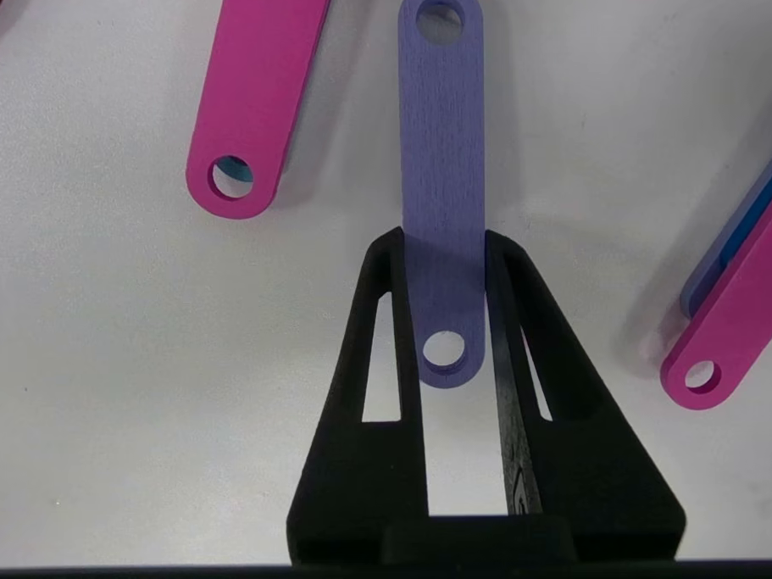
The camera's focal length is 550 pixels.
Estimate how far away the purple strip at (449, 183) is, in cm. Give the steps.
True span ≈ 1.7 cm
Edges: (402, 183), (484, 183)
Apparent span = 484 - 402 = 82 px
Depth = focal length · true span / apparent span = 550 · 1.7 / 82 = 11.4 cm
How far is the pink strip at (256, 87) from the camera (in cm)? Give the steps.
True span ≈ 2.1 cm
Edges: (206, 76), (302, 98)
Apparent span = √((302 - 206)² + (98 - 76)²) = 98 px
Depth = focal length · true span / apparent span = 550 · 2.1 / 98 = 11.8 cm
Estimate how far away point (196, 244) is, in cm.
13.3
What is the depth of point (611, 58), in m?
0.127
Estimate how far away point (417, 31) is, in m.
0.109
